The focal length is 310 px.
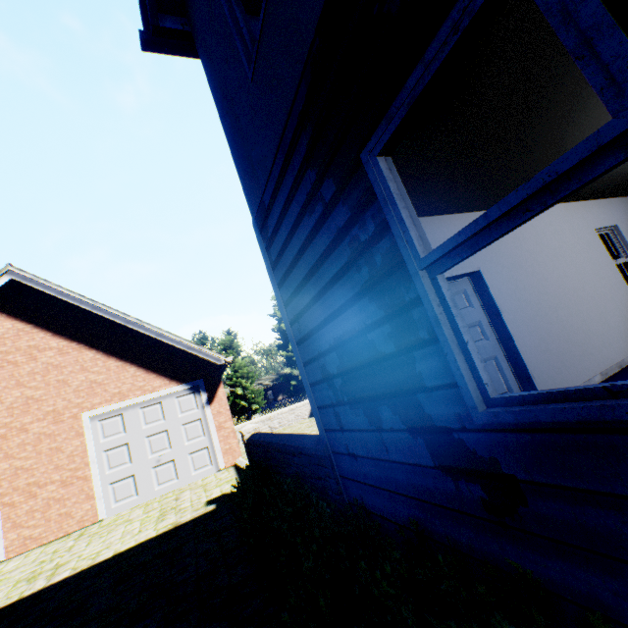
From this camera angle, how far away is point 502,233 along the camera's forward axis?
50.2 inches

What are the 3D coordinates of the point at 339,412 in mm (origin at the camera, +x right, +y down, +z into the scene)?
(228, 900, 2865)

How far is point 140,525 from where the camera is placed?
7.51 metres

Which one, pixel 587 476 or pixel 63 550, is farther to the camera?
pixel 63 550

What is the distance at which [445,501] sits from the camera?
6.06ft

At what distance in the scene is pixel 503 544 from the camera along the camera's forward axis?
1542mm

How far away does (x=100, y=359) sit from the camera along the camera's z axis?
9969 millimetres

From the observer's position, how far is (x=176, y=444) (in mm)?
9992

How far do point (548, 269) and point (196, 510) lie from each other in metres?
8.91

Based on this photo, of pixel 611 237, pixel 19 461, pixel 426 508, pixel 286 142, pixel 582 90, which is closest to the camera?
pixel 426 508

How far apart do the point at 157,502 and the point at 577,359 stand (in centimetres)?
1049

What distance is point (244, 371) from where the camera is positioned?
34.3m

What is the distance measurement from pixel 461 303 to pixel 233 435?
8.77 meters

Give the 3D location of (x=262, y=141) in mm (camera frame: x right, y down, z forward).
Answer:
(-512, -1713, 3123)

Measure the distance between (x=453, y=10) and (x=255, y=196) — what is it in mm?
2707

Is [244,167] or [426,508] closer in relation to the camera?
[426,508]

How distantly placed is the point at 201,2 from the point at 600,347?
305 inches

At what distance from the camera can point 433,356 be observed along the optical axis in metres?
1.70

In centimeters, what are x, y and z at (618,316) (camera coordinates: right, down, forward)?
(564, 5, 581)

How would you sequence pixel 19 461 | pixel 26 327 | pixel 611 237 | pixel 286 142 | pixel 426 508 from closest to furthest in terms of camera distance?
pixel 426 508, pixel 286 142, pixel 611 237, pixel 19 461, pixel 26 327

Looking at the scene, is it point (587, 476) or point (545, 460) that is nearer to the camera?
point (587, 476)

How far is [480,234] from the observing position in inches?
53.5

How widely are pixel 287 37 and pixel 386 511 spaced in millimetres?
3698
